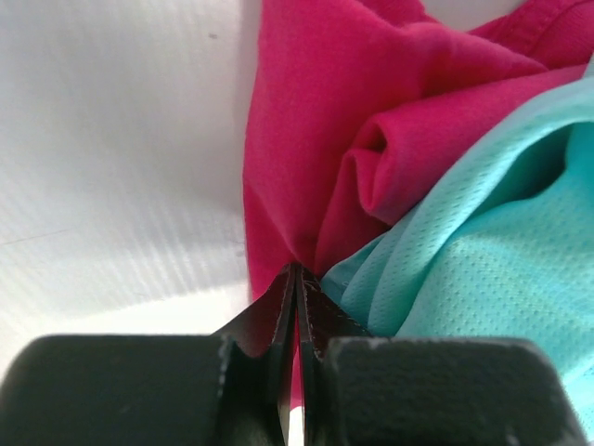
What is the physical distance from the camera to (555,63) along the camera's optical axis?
0.410ft

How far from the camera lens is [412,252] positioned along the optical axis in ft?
0.334

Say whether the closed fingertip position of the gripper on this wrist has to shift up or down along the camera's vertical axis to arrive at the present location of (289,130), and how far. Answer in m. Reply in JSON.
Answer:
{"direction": "up", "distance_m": 0.049}

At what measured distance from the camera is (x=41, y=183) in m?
0.113

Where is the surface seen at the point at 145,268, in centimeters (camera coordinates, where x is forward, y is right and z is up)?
(14.4, -6.1, -1.6)

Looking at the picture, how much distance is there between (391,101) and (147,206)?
0.090 m

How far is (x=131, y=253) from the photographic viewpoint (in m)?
0.138

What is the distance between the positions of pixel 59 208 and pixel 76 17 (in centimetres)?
6.0

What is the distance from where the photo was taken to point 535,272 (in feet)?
0.311

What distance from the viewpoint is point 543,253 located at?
0.094m

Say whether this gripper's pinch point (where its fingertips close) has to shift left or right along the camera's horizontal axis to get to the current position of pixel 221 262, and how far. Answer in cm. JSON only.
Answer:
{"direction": "left", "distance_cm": 3.1}

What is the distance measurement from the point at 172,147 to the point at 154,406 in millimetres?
100

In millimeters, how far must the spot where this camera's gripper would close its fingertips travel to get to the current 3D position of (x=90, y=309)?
87

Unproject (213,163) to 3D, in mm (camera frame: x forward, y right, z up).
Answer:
(124, -29, 22)

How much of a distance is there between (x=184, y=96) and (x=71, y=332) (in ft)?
0.380

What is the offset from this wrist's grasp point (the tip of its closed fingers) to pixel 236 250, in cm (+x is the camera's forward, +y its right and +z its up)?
(0.1, -2.4, 0.8)

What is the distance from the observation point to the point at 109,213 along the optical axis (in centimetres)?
12.5

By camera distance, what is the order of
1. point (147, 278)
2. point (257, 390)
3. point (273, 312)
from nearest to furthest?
point (257, 390), point (273, 312), point (147, 278)

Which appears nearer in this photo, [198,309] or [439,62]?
[439,62]

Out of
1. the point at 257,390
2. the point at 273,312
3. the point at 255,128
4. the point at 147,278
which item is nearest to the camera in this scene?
the point at 257,390

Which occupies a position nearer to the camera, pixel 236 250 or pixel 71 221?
pixel 71 221

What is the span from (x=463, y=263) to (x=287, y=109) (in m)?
0.070

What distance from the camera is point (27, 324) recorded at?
14.7cm

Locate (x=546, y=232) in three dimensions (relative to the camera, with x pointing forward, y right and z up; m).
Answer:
(0.094, 0.064, -0.001)

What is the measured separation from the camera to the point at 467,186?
94 mm

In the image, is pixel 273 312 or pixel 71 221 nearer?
pixel 273 312

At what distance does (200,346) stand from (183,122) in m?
0.095
